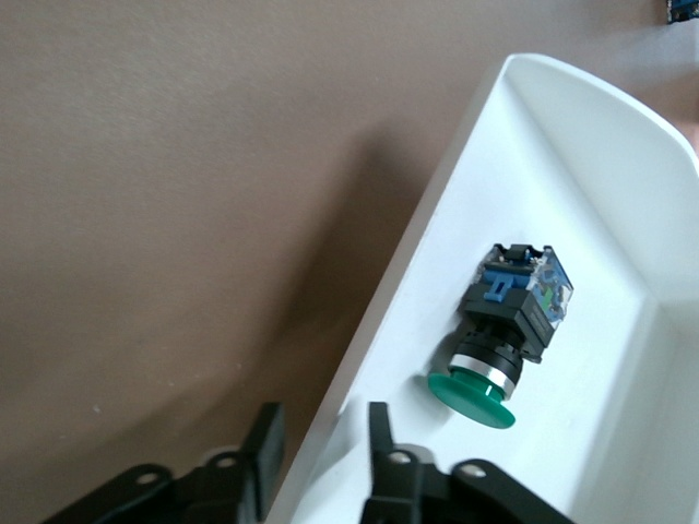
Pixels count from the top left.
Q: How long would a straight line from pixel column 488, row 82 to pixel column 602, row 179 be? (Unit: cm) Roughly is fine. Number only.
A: 8
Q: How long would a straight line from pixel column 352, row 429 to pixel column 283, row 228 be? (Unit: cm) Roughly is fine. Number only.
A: 11
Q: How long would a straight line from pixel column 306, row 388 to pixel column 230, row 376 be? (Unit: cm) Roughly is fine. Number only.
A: 5
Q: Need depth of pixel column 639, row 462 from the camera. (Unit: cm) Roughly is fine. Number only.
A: 24
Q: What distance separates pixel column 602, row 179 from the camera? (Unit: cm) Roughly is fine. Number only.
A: 22
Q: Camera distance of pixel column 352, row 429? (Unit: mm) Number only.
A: 169
